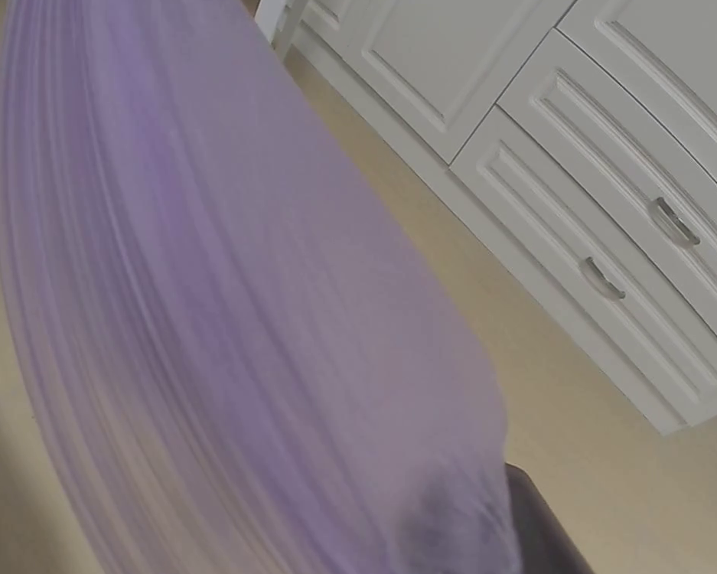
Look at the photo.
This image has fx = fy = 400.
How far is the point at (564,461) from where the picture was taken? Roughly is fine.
About 60 cm.
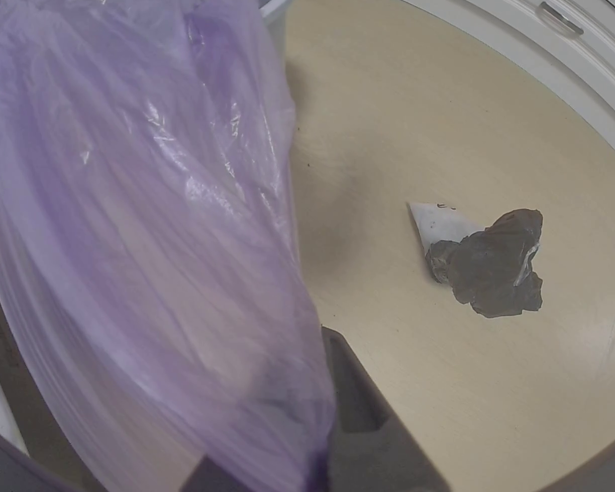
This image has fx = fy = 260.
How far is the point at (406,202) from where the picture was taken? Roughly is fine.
About 35 cm.
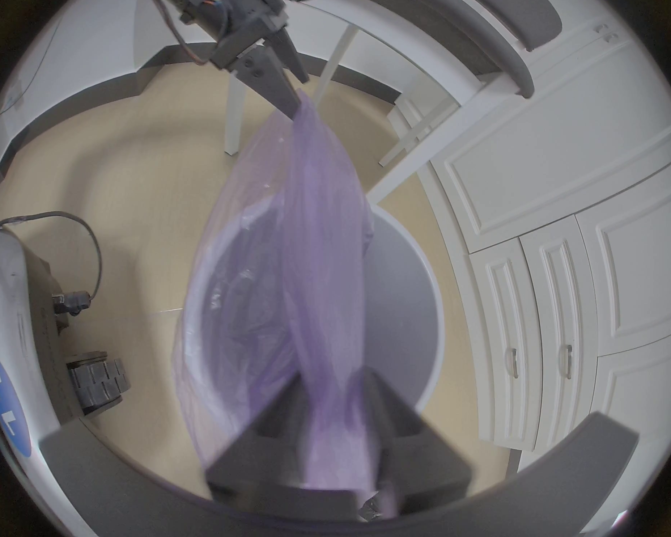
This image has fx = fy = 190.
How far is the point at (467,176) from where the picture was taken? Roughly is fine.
About 52 cm.
